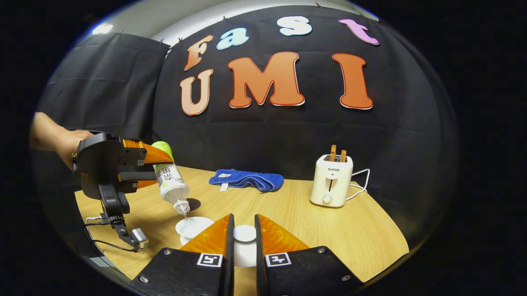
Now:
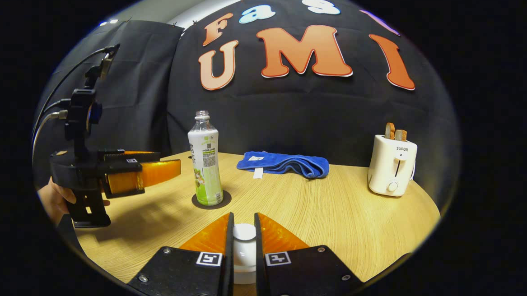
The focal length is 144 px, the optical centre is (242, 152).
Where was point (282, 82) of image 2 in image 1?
[245, 112]
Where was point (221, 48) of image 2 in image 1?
[199, 76]
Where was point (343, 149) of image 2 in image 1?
[296, 166]
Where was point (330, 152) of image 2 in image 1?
[286, 169]
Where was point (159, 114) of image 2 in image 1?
[146, 133]
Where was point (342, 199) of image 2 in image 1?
[283, 207]
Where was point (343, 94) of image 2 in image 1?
[296, 121]
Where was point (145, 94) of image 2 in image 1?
[133, 114]
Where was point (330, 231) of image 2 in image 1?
hidden
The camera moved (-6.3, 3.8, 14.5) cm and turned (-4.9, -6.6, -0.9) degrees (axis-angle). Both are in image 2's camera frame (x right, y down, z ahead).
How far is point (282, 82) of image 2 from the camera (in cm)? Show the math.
In image 1: (245, 112)
Lens distortion: too large to triangulate
Estimated depth ~ 47.8 cm
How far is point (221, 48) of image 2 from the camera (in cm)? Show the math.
In image 1: (199, 76)
Lens distortion: too large to triangulate
Estimated depth ~ 58.8 cm
